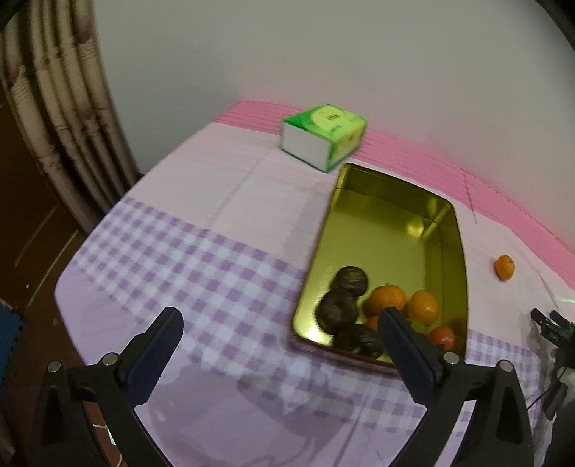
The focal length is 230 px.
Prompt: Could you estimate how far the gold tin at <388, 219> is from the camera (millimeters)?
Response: The depth is 307 millimeters.

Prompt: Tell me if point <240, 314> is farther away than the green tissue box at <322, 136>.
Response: no

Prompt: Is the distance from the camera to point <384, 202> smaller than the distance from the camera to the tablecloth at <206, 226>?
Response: no

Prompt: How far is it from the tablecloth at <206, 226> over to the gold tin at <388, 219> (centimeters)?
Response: 24.4 centimeters or so.

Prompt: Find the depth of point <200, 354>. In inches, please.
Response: 7.4 inches, roughly.

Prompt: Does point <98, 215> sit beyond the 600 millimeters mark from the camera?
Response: yes

